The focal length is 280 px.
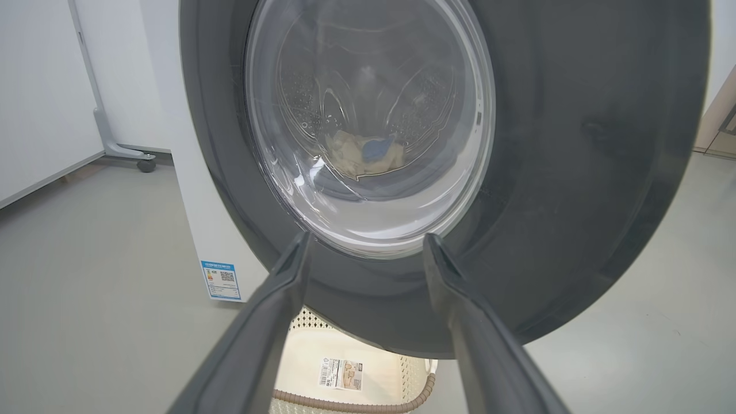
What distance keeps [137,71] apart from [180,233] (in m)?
0.696

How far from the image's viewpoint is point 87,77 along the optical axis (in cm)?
101.1

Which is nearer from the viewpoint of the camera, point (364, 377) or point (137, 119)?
point (364, 377)

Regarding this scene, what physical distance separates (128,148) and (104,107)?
17.8 cm

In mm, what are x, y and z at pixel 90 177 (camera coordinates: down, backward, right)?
(-163, -1065, -1105)

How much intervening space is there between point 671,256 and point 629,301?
49.5 cm

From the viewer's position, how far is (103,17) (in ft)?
3.007

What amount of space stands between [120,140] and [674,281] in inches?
88.26

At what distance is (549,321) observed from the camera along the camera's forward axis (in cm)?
19.7

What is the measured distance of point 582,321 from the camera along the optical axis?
73.1 centimetres

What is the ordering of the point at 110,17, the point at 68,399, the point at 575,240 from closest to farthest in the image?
the point at 575,240 < the point at 68,399 < the point at 110,17

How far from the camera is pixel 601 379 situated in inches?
23.40

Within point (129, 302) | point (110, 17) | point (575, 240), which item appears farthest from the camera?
point (110, 17)

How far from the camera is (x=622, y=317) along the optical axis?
0.759 m

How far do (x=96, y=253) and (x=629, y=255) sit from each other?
1068 mm

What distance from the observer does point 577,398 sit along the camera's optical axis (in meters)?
0.551

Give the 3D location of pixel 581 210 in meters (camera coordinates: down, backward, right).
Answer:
(-0.005, -0.171, 0.134)

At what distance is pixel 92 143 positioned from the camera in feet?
3.602

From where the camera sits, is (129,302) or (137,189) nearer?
(129,302)

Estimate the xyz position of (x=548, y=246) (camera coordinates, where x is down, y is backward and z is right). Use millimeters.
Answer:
(20, -187, 124)

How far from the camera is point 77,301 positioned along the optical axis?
606 millimetres

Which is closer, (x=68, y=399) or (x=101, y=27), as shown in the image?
(x=68, y=399)

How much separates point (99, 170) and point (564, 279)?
1.583m
